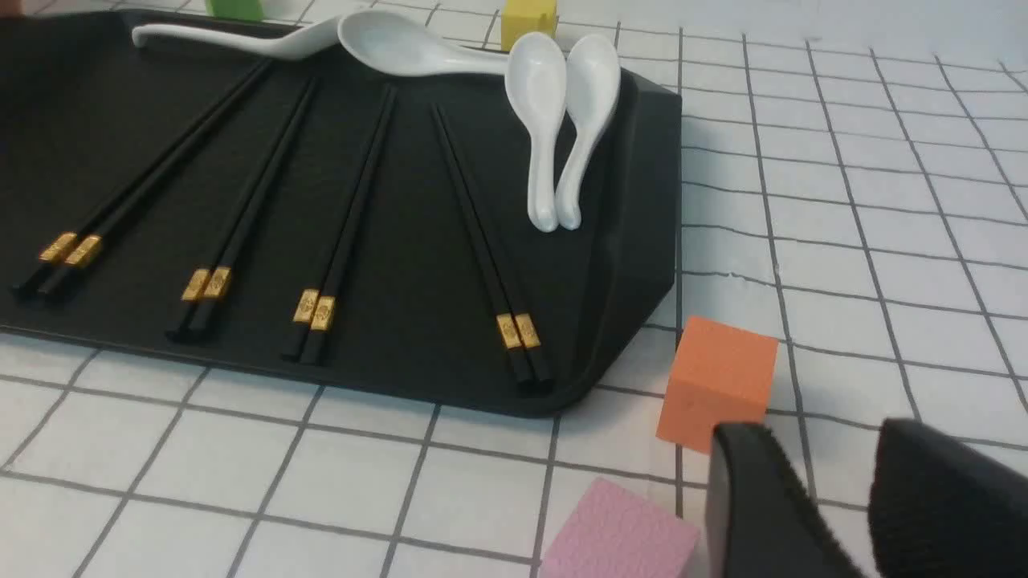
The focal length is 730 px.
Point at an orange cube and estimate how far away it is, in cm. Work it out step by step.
Location: (714, 382)
Opposite edges: (700, 451), (736, 327)
Size in pixels = sqrt((736 - 700)**2 + (451 - 327)**2) = 129 px
Physical size ~ 4.9 cm
Distance from the camera = focal length * physical size / size in pixels = 730 * 4.9 / 129 = 27.7 cm
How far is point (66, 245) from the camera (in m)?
0.36
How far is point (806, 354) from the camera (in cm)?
32.9
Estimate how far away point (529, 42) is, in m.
0.45
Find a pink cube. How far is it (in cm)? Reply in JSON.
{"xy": [618, 533], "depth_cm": 23.5}
